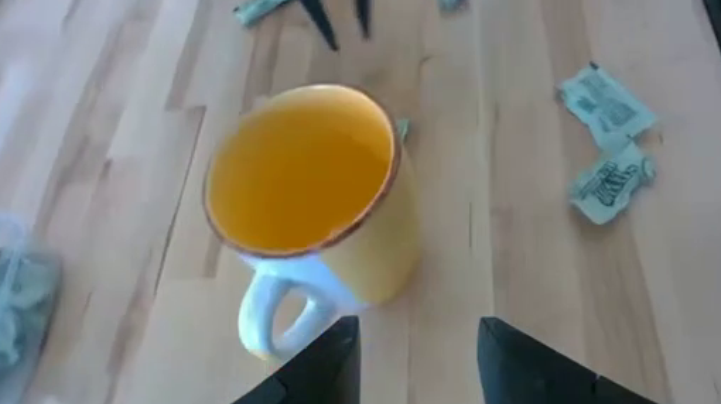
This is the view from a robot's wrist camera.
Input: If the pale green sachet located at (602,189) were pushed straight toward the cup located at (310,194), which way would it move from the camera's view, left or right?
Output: left
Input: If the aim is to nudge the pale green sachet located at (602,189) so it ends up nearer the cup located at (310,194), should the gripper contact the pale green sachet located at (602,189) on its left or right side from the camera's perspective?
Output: right
